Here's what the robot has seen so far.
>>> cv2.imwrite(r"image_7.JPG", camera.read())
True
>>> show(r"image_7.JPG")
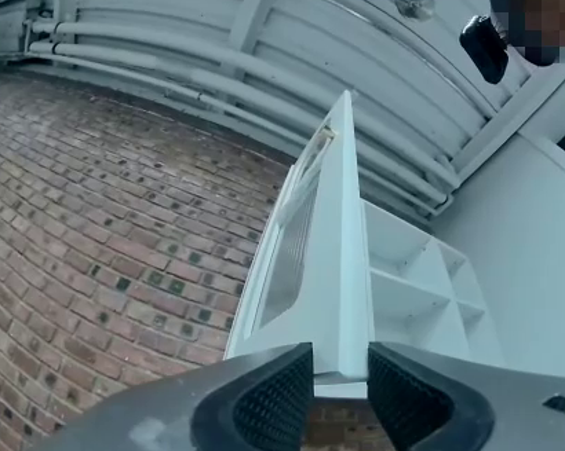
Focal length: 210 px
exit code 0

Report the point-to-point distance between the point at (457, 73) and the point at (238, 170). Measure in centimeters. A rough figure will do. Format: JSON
{"estimate_cm": 160}
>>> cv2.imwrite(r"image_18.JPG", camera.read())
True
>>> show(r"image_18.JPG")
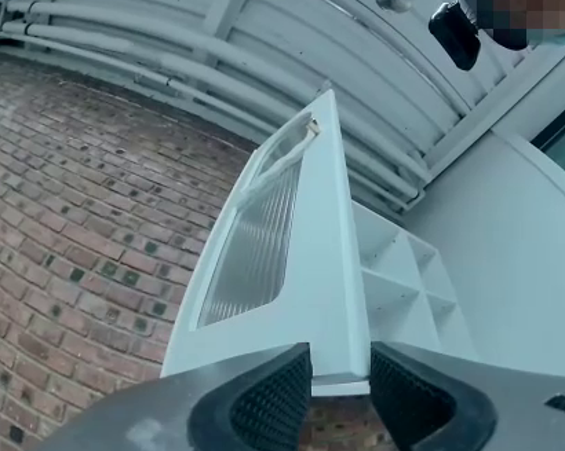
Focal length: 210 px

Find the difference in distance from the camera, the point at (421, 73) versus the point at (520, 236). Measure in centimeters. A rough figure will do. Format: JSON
{"estimate_cm": 43}
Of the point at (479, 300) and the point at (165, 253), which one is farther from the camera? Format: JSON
{"estimate": "point at (479, 300)"}
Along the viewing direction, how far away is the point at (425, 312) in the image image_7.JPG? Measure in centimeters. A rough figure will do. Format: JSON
{"estimate_cm": 64}
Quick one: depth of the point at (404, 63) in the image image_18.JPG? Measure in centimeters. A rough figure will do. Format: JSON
{"estimate_cm": 109}
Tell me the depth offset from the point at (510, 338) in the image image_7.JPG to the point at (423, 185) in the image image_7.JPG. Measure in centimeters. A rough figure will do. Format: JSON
{"estimate_cm": 63}
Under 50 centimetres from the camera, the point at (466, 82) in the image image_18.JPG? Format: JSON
{"estimate": false}
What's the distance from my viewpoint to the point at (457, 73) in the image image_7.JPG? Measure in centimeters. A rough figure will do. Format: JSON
{"estimate_cm": 96}
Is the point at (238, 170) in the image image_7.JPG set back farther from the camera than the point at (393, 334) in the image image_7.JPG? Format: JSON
{"estimate": true}
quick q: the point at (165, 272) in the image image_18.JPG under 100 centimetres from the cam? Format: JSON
{"estimate": true}
